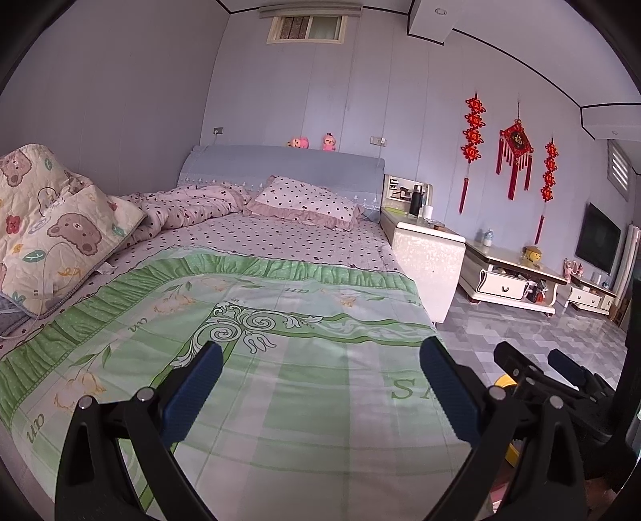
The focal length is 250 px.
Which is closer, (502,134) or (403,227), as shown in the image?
(403,227)

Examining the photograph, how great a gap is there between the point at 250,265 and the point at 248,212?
3.170 feet

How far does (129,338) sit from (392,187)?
2.17 metres

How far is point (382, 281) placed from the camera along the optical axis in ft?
2.68

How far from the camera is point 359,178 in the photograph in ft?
6.59

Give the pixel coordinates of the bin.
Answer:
(505,380)

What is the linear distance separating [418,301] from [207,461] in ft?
2.29

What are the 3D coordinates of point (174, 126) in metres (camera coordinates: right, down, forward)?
(-1.432, -1.435, 1.785)

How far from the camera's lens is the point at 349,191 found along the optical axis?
6.498ft

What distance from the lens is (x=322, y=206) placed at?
5.561 ft

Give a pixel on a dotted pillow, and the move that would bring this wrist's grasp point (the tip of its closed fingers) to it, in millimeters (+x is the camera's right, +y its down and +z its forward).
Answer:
(308, 201), offset (-88, -552, 1594)

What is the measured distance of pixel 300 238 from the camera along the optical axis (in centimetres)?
135.2

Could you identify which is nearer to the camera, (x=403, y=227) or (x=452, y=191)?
(x=403, y=227)

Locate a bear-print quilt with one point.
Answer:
(47,223)

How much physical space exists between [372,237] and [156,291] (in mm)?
1179

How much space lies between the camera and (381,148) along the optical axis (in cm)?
214.2

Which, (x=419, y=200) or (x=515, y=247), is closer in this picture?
(x=419, y=200)

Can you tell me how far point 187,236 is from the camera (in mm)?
1051

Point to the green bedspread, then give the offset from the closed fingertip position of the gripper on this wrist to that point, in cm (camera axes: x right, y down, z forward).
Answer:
(281,361), offset (-7.3, 12.9, 30.3)

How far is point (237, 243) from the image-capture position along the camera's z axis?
42.63 inches

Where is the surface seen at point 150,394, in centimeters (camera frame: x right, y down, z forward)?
(-6.0, 4.2, 6.3)
